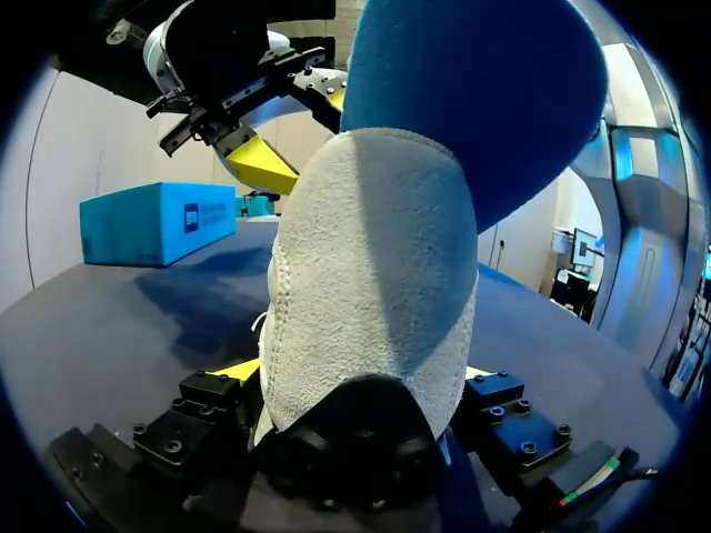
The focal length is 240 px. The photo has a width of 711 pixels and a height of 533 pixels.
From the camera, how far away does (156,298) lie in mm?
202

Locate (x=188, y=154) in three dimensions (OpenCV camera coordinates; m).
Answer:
(-1.813, -1.291, 1.872)

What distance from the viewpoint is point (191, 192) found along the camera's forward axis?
0.36 metres

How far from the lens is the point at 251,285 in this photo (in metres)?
0.28

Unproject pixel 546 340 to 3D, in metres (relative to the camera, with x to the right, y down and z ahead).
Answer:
(0.210, 0.074, 0.184)

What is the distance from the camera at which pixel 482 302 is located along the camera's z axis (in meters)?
0.28

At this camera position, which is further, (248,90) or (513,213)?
(513,213)

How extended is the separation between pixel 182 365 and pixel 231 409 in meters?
0.10

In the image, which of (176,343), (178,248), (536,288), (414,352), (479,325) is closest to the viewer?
(414,352)

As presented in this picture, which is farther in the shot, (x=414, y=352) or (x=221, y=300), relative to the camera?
(x=221, y=300)

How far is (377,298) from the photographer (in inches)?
2.10

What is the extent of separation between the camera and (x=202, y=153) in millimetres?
2042

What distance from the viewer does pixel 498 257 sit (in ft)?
7.03

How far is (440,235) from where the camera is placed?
0.05 metres

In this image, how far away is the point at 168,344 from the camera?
0.453 feet

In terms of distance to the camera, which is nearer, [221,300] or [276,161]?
[276,161]

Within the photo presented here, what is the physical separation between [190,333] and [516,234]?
2.73 meters

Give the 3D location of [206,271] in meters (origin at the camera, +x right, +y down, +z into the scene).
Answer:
(-0.221, -0.001, 0.304)

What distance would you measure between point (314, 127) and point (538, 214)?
2594 mm

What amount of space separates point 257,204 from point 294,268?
6.080ft

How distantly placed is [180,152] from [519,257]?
3872mm

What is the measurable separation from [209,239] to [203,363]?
426 mm

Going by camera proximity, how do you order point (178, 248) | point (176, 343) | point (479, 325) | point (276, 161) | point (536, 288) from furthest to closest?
point (536, 288), point (178, 248), point (479, 325), point (176, 343), point (276, 161)
